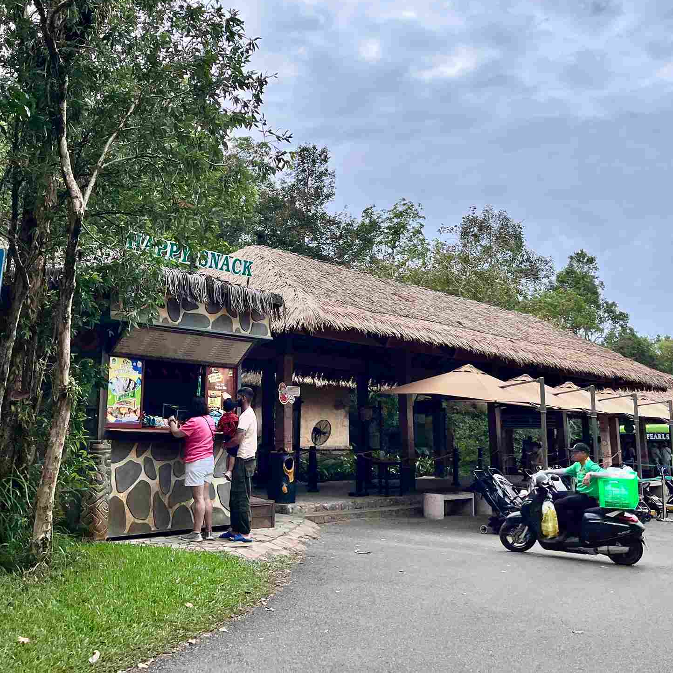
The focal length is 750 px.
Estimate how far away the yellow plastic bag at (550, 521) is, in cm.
797.3
